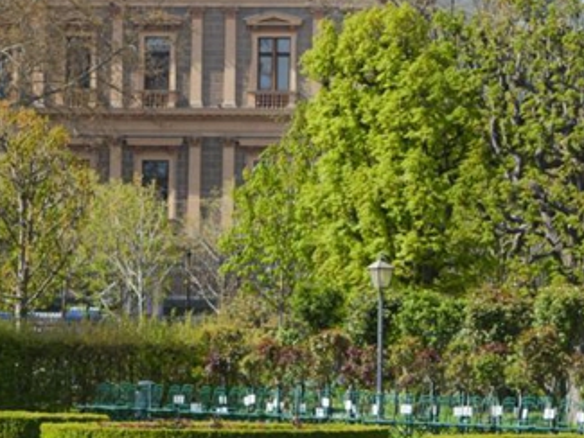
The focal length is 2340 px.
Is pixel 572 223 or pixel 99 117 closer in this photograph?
pixel 572 223

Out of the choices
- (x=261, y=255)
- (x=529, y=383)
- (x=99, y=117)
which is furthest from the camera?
(x=99, y=117)

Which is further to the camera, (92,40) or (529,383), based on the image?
(92,40)

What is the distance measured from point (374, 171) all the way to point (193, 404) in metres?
9.66

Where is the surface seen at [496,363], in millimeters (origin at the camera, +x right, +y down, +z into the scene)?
(3514, 2484, 40666)

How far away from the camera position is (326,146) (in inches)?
2105

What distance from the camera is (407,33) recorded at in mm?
52713

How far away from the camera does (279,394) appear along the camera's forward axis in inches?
1719

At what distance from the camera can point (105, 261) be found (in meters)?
70.8

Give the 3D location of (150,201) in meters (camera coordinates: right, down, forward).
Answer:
(-4.37, -0.52, 72.13)

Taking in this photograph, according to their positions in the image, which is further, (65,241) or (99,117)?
(99,117)

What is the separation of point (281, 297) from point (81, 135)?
1311 centimetres

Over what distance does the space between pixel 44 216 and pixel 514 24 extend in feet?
36.3

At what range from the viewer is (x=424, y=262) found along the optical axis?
50.9 m

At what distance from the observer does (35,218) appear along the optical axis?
47.7m

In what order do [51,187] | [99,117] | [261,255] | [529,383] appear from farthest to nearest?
[99,117] > [261,255] > [51,187] > [529,383]

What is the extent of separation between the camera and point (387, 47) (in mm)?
52664

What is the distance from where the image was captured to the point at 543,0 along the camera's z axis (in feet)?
167

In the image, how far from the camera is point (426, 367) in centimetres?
4160

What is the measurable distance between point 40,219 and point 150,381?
194 inches

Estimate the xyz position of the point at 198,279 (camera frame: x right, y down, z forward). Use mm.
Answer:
(-3057, 1972, 76780)

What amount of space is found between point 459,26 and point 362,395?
1241cm

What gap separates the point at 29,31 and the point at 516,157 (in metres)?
20.1
